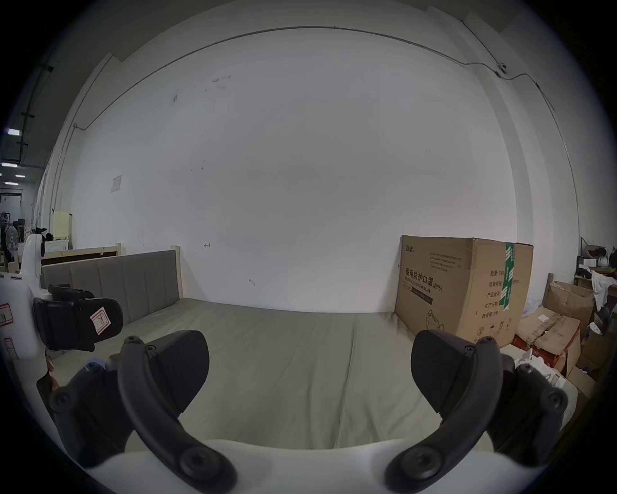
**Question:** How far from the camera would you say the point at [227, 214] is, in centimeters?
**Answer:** Depth: 108.9 cm.

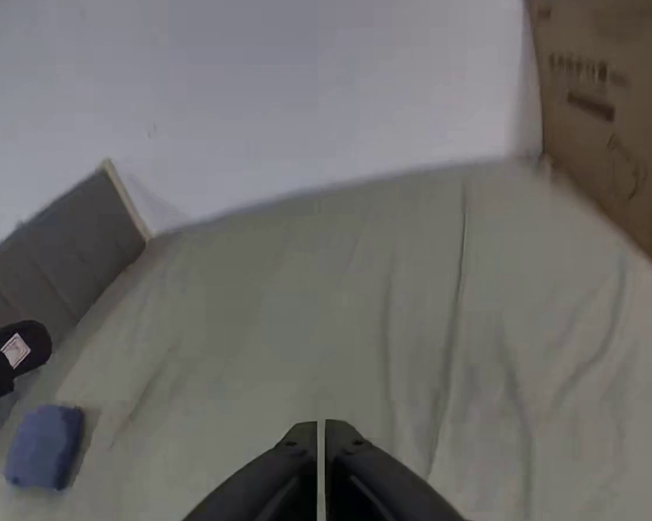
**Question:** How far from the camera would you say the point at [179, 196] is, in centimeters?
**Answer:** Depth: 117.6 cm.

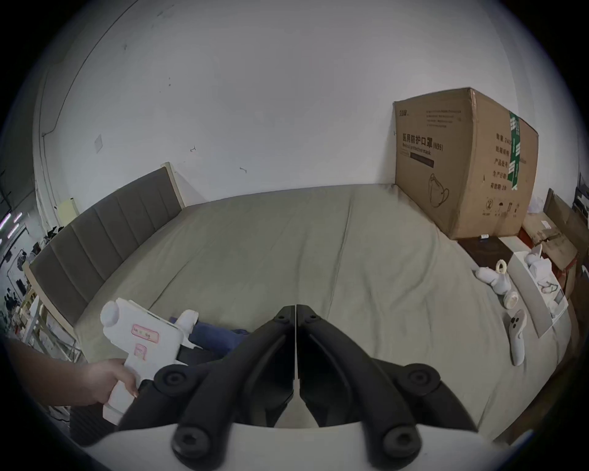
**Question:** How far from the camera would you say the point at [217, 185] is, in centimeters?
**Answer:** Depth: 108.3 cm.

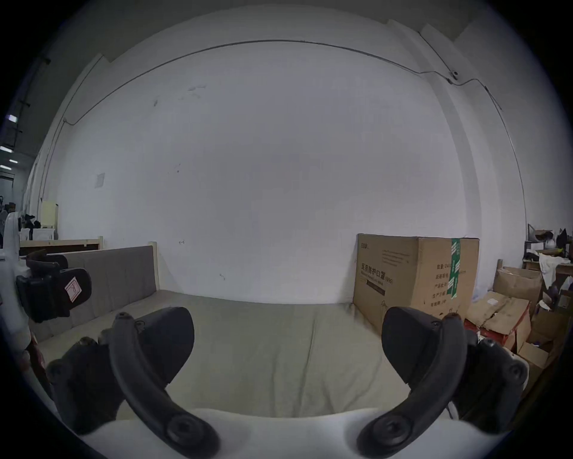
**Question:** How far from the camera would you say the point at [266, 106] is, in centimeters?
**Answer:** Depth: 110.9 cm.

